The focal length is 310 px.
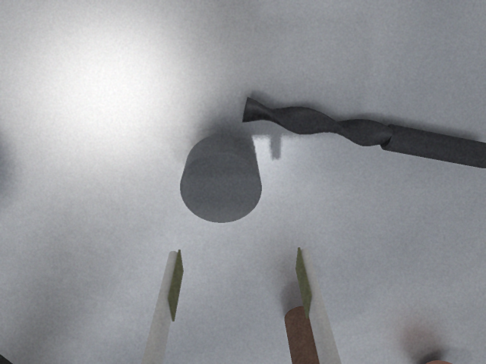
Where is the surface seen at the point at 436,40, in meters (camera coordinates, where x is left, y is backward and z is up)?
(-0.085, -0.138, 0.062)

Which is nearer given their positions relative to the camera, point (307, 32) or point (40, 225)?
point (307, 32)

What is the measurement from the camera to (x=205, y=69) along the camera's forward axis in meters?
0.140

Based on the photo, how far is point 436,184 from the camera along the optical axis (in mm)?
174

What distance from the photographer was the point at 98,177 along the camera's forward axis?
0.164 meters

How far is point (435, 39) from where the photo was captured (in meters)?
0.138

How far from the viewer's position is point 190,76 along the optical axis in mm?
141

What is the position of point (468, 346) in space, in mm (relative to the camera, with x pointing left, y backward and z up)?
(-180, -249, -132)

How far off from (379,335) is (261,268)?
116 mm

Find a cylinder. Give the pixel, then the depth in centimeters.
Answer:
[221, 179], 14.1 centimeters

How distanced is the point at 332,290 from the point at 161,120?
0.157 metres

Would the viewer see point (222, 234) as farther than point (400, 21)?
Yes

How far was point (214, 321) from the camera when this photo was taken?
223mm

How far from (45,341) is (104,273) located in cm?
8.6

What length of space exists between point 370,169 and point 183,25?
117 mm

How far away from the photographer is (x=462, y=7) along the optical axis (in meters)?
0.132

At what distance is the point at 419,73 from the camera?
145 millimetres

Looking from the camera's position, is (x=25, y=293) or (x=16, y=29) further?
(x=25, y=293)
